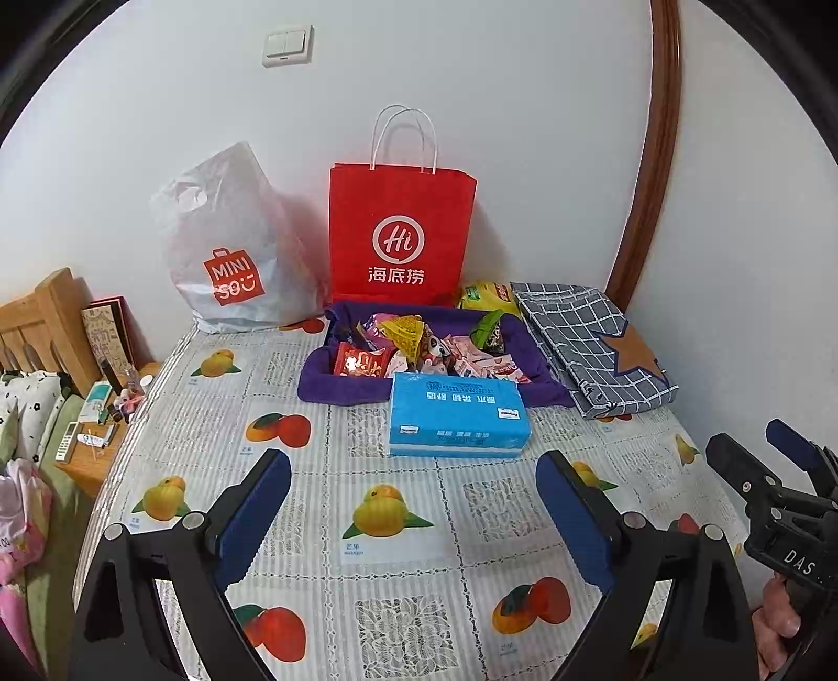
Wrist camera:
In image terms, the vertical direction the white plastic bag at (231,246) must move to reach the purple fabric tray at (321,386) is down.
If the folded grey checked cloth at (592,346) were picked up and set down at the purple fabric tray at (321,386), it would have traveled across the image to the left.
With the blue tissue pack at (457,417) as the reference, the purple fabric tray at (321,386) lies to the left in the picture.
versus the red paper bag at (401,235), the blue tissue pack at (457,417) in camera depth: closer
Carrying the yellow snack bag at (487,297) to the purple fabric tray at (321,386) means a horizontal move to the left in the frame.
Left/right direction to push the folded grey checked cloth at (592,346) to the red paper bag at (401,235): left.
